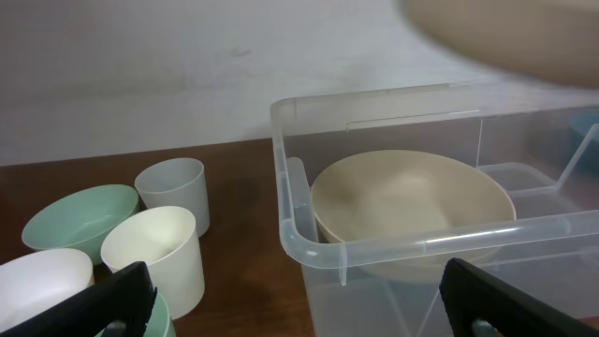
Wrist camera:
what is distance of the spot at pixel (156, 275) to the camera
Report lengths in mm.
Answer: 233
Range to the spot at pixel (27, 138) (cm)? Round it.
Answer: 57
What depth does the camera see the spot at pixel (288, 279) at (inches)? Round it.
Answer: 12
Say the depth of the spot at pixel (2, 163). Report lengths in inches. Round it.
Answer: 23
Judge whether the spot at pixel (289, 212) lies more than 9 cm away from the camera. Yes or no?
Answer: yes
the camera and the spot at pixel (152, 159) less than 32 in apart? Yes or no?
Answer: yes
